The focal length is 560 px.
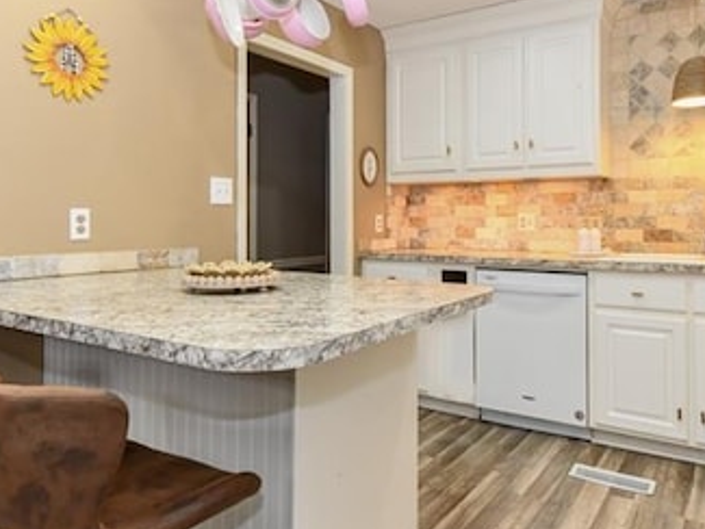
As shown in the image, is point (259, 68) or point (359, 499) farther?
point (259, 68)

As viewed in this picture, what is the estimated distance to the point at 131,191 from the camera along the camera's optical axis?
2302 mm

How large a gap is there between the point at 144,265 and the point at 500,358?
187cm

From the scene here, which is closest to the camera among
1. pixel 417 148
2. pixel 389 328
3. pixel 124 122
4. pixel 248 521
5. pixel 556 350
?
pixel 389 328

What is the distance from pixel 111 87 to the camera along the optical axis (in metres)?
2.18

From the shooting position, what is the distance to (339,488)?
4.93ft

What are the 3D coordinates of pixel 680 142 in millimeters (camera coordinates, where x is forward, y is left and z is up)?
(3030, -1904, 715)

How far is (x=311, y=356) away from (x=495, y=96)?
2.83 metres

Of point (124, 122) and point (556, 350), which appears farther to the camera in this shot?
point (556, 350)

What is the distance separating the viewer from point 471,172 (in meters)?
3.47

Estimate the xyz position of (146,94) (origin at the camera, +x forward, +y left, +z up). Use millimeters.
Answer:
(2300, 834, 711)

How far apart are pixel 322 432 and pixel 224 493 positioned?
305 mm

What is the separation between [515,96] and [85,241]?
2423mm

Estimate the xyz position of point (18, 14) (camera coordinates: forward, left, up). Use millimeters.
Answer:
(1902, 1121, 859)

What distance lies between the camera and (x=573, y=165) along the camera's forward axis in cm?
306

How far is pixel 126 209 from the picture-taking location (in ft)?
7.52

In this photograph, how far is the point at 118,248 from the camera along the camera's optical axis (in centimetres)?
227

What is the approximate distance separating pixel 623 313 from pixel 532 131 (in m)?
1.18

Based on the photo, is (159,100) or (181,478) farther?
(159,100)

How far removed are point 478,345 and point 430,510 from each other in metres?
1.08

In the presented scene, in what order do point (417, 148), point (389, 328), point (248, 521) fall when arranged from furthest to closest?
point (417, 148), point (248, 521), point (389, 328)

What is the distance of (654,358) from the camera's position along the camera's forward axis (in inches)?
103

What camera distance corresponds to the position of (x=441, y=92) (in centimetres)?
353
